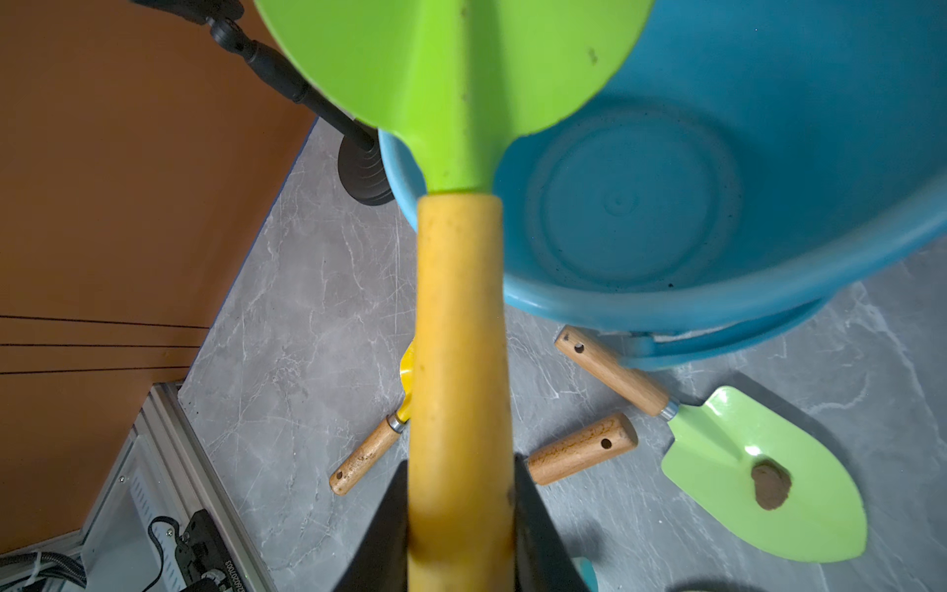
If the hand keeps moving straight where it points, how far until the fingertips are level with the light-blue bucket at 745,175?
About 16.5 cm.
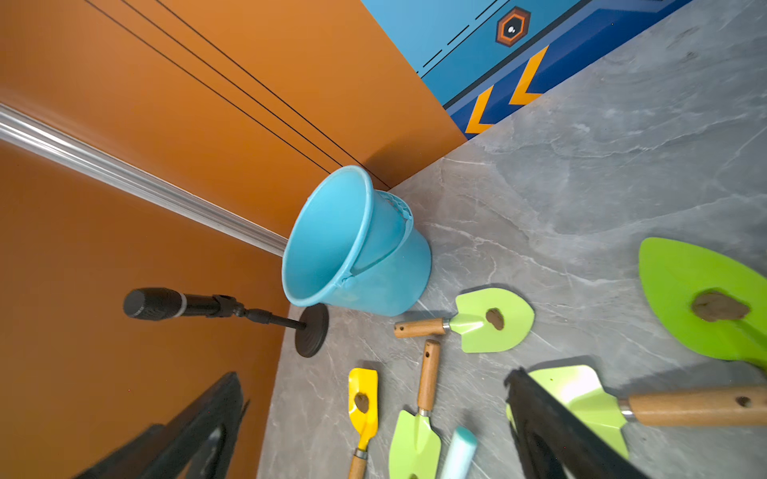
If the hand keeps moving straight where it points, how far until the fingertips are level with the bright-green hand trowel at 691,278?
About 13.7 cm.
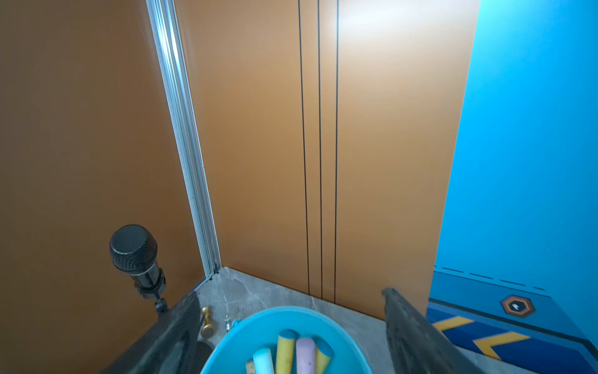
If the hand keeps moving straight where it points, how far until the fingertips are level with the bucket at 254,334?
About 12.3 cm.
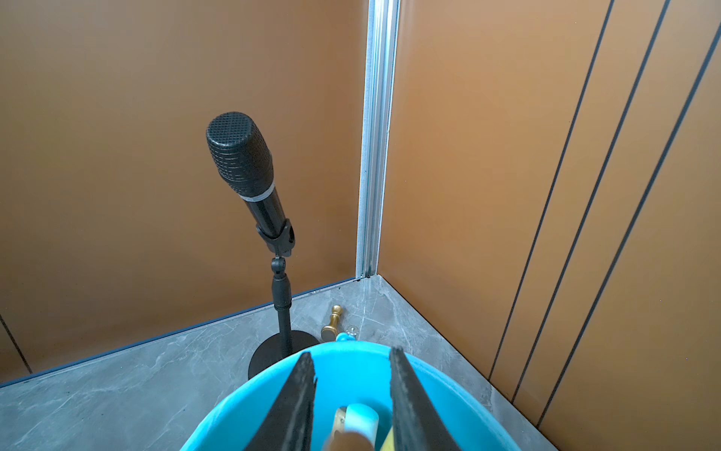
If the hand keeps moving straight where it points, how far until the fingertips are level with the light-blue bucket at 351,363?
About 7.7 cm.
